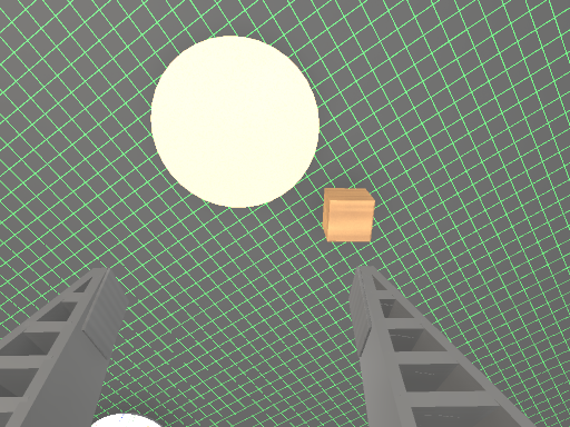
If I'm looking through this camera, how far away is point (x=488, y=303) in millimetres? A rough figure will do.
267 mm.
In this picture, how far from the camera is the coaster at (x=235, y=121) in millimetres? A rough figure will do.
210 mm.
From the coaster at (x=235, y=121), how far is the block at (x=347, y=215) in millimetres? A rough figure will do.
88 mm.
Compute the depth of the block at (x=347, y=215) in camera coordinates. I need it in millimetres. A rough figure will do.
209 mm.
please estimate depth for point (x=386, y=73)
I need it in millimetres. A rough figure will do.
206 mm.
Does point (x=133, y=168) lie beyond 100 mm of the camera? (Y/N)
Y.
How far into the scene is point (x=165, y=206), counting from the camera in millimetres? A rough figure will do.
233 mm.
